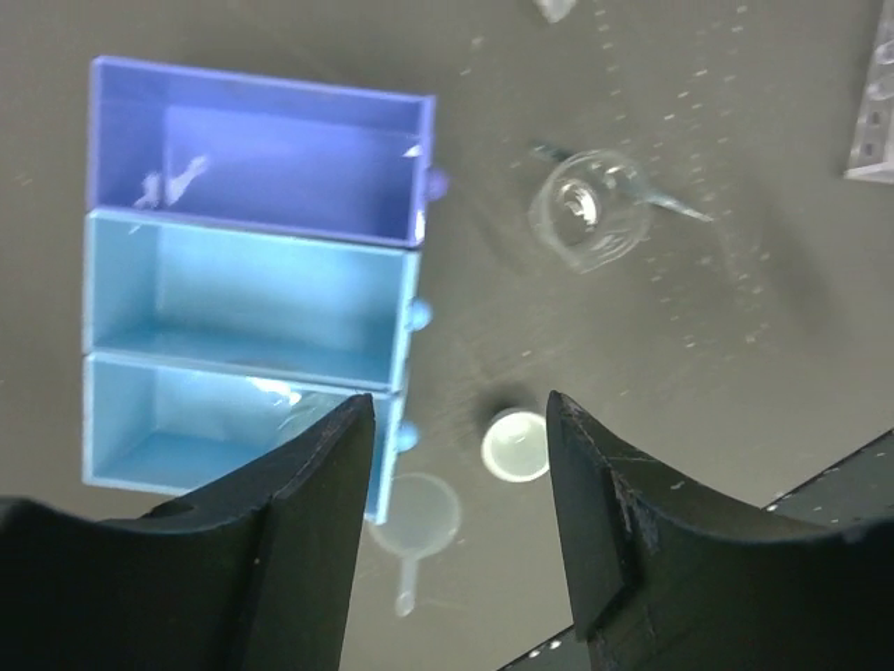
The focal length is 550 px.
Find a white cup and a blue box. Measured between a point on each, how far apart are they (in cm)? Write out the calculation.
White cup: at (513, 446), depth ≈ 34.2 cm
Blue box: at (215, 147), depth ≈ 33.7 cm
Gap across the image ≈ 26.3 cm
Depth gap = 34.2 - 33.7 = 0.5 cm
Total distance = √(gap across the image² + depth gap²) = √(26.3² + 0.5²) = 26.3 cm
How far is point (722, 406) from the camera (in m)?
0.377
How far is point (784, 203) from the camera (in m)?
0.355
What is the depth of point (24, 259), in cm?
34.8
